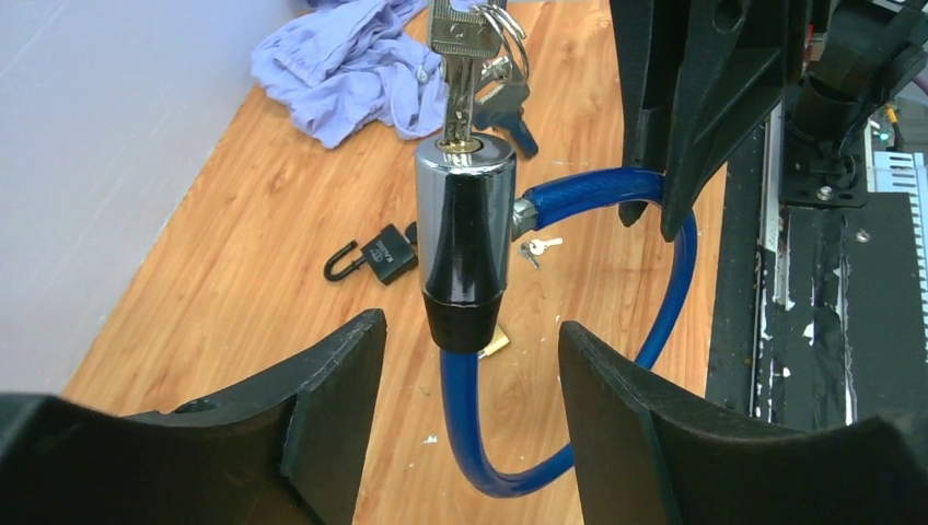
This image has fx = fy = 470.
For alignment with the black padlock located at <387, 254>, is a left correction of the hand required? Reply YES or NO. YES
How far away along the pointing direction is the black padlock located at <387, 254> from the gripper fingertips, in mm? 260 mm in the pointing direction.
